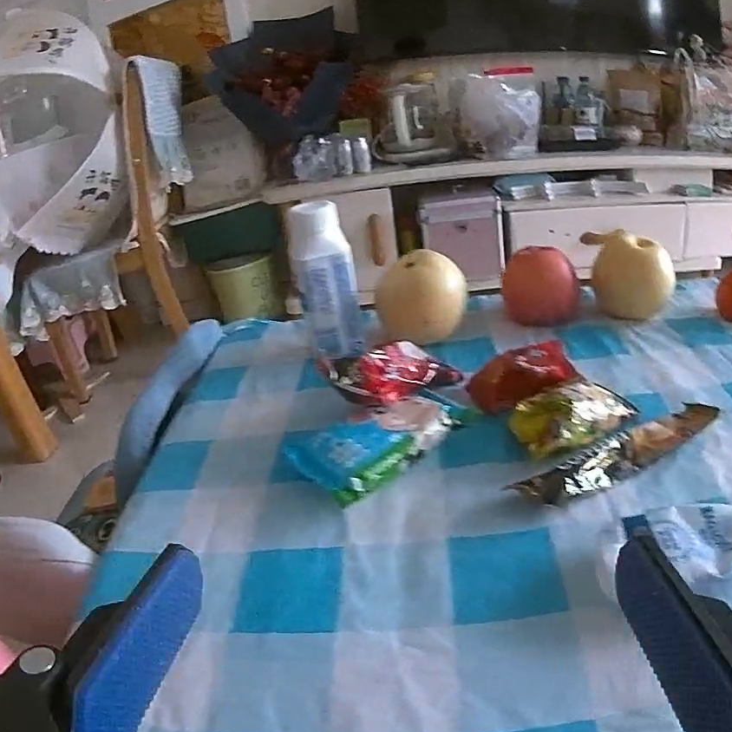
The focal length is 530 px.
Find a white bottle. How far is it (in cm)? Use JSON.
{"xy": [321, 257], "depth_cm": 41.4}
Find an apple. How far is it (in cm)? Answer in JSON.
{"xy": [538, 280], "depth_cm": 44.5}
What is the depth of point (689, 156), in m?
1.298
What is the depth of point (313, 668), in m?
0.219
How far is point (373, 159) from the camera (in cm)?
137.3
